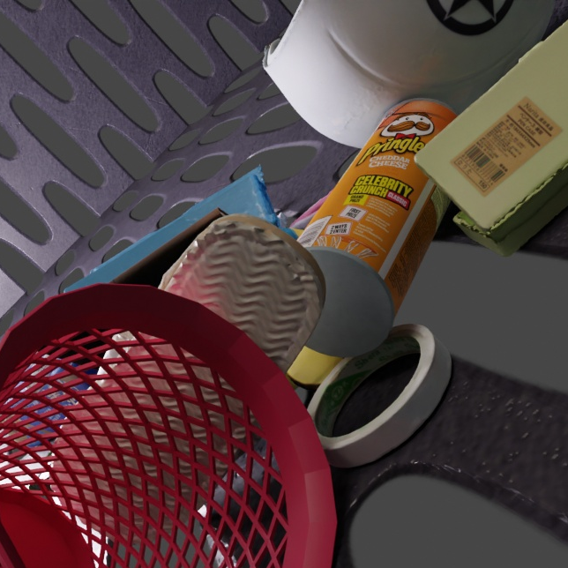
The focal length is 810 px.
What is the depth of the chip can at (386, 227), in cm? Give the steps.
Opposite edges: (432, 100), (312, 350)
True size across the view: about 18.3 cm
Apparent size = sqrt((432 - 312)^2 + (350 - 100)^2) = 277 px
Distance = focal length * true size / apparent size = 810 * 18.3 / 277 = 53.5 cm
